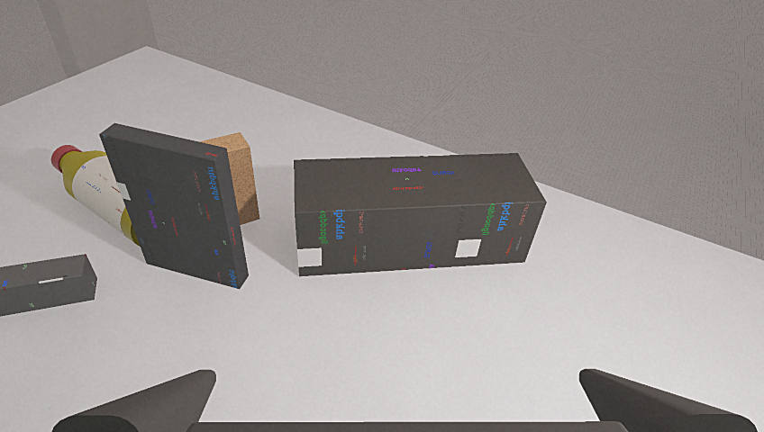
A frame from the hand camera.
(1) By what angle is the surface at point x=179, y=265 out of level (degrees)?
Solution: 90°
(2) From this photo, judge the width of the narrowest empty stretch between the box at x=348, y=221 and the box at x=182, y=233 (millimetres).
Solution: 45 millimeters
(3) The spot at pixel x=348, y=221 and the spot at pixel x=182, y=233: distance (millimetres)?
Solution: 138 millimeters
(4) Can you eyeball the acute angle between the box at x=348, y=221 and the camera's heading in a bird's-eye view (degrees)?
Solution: 79°
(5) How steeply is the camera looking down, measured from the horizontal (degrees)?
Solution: 42°
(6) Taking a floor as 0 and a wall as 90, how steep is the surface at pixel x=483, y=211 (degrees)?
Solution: 90°
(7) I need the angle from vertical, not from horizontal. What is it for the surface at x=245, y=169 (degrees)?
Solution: 0°
